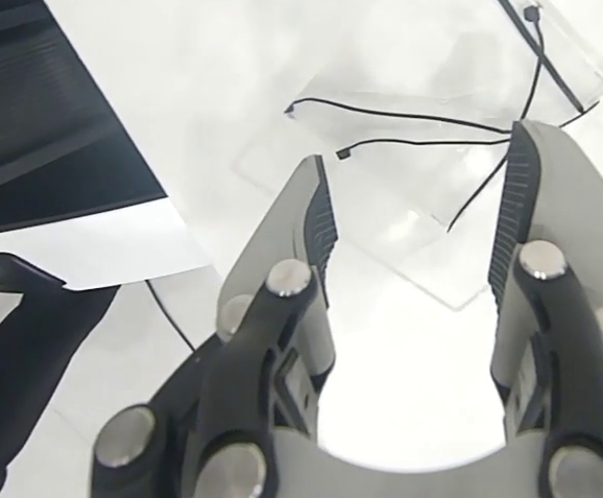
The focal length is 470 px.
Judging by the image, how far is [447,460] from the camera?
0.302m

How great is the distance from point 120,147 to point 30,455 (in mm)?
1468

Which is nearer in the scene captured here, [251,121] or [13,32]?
[251,121]

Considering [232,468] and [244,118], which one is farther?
[244,118]

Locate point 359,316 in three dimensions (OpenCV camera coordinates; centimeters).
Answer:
(3.0, 3.0, 23.2)

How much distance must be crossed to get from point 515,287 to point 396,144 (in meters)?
0.103

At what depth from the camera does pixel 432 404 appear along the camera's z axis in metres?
0.269

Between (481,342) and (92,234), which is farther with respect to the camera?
(92,234)

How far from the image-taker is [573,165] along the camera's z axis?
8.9cm

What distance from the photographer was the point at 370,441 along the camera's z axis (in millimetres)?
297

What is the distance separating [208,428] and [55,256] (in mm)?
699

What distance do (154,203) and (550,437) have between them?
0.601m

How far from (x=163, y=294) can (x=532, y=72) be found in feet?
3.908

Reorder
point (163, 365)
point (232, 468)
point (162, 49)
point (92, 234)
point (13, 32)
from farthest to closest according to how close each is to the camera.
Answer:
point (163, 365), point (92, 234), point (13, 32), point (162, 49), point (232, 468)

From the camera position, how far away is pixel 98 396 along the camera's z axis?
1.557 metres

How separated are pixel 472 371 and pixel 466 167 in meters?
0.125

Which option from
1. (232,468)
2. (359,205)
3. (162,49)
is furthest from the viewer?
(359,205)

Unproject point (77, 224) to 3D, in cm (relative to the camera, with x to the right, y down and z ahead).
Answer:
(-26.2, -4.1, 65.9)

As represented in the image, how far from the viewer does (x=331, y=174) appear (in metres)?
0.183

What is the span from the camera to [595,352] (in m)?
0.067

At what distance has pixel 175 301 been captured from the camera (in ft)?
4.141

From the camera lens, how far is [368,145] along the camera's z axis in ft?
0.564

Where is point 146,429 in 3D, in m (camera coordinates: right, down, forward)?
(-0.020, 0.025, 0.082)
